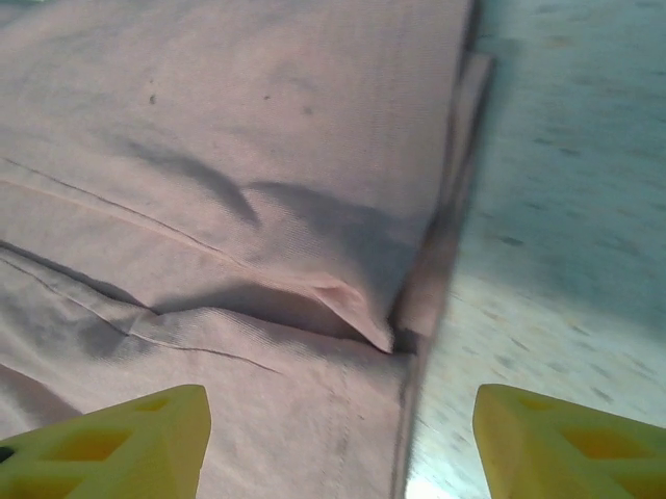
> Tell me if the point at column 198, row 349 is nearer to the camera than 3.5 in. Answer yes or no.
no
> What is the depth value of the point at column 69, row 204 in inches? Answer in a sentence.
The z-distance from the camera to the point at column 69, row 204 is 8.6 in.
> How much is the distance from the point at column 596, row 158 to the point at column 82, row 146 in inches? Reply in plain English.
Straight-line distance, the point at column 596, row 158 to the point at column 82, row 146: 9.0 in.
> Depth of the point at column 354, row 235 from the viewer in inches? Answer in a sentence.
Seen from the camera, the point at column 354, row 235 lies at a depth of 5.9 in.
> How far is the point at column 198, row 349 located from the point at column 354, row 235 in inches? Answer in a sentence.
The distance from the point at column 198, row 349 to the point at column 354, row 235 is 3.5 in.
> I need to know which of the point at column 596, row 158 and the point at column 82, row 146 is farther from the camera. Answer in a sentence.
Depth comparison of the point at column 596, row 158 and the point at column 82, row 146: the farther is the point at column 82, row 146.
> Camera distance of the point at column 143, row 355 in inches? Answer in a sentence.
The range from the camera to the point at column 143, row 355 is 7.5 in.
> Could you estimate how far the point at column 647, row 400 is from the camera in inches? Answer in a sentence.
Measured from the camera, the point at column 647, row 400 is 4.6 in away.
